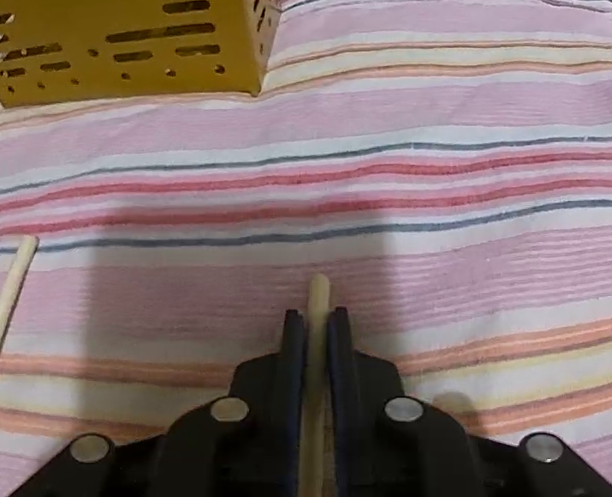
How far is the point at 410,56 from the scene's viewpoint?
179 millimetres

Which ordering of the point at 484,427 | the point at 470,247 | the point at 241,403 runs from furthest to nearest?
the point at 470,247
the point at 484,427
the point at 241,403

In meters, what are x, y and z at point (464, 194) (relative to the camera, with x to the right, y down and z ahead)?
(0.052, -0.017, 0.142)

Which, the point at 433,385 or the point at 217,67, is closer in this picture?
the point at 433,385

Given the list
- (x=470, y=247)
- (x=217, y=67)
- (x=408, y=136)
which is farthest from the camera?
(x=217, y=67)

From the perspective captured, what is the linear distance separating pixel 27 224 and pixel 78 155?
0.117ft

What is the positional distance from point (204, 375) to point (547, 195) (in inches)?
4.80

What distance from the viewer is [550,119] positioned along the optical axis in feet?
0.504

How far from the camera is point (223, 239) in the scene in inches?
5.63

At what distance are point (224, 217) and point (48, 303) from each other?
0.068 metres

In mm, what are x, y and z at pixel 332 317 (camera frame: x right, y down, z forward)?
(7, 18, 116)

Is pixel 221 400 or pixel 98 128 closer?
pixel 221 400

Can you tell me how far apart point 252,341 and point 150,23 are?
0.127 meters

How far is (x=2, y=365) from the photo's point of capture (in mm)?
126

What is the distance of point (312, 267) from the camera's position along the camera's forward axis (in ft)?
0.444

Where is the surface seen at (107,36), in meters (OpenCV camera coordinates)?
(-0.084, -0.087, 0.163)

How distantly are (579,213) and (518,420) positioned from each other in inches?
2.81

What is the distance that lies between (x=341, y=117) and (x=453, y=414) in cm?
11.0

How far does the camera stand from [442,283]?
0.128m

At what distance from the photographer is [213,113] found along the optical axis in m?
0.174

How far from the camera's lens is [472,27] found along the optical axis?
187 mm

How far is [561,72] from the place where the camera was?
16.8 cm

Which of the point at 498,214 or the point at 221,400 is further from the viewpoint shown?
the point at 498,214
